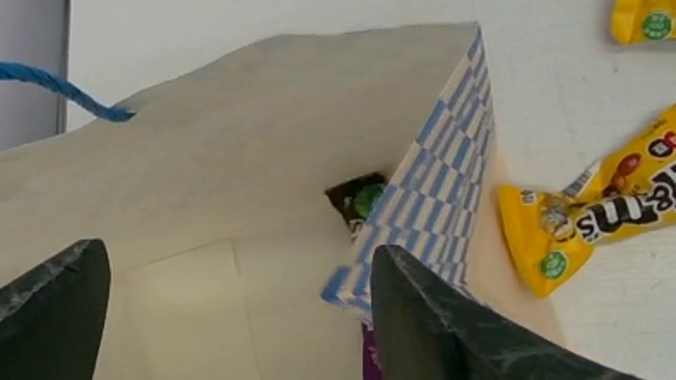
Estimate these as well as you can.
I need the distance between the fingertips and the yellow candy packet at (671, 177). Measure in m. Answer in a sentence.
It measures 0.303 metres.

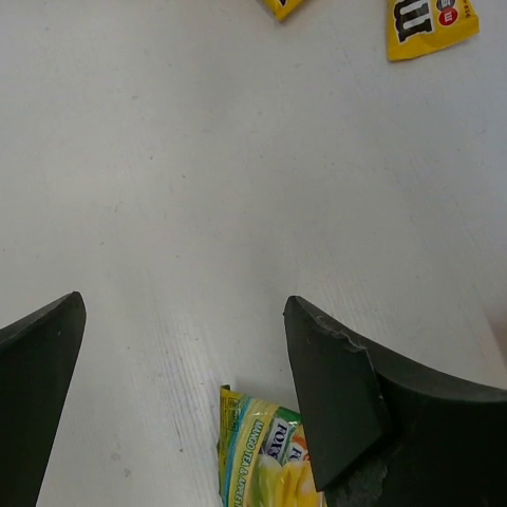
I need the distance between the fingertips and the yellow candy packet at (423, 26). Measure in m. Answer in a sentence.
It measures 0.325 metres.

